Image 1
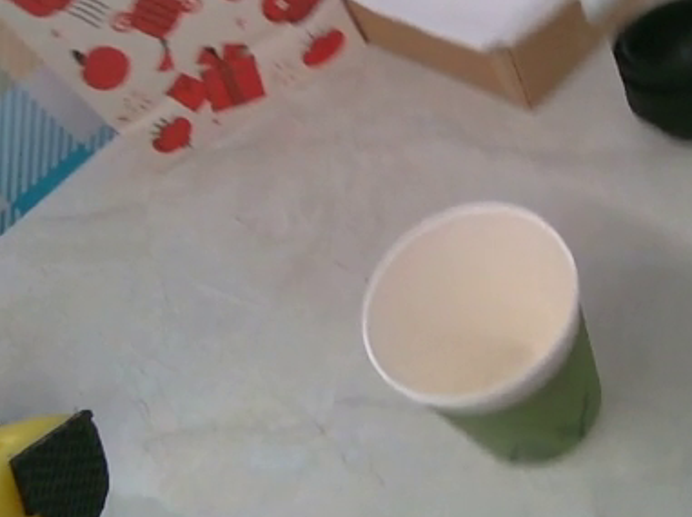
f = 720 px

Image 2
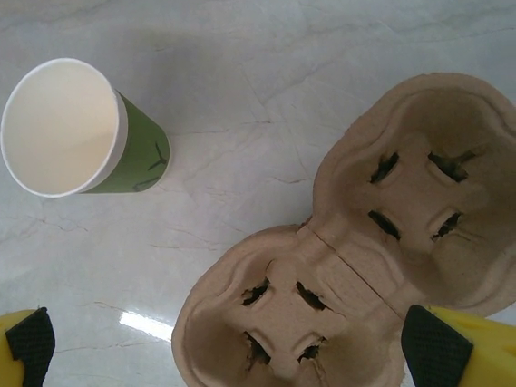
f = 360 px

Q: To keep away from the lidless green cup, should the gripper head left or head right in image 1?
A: left
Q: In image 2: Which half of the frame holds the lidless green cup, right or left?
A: left
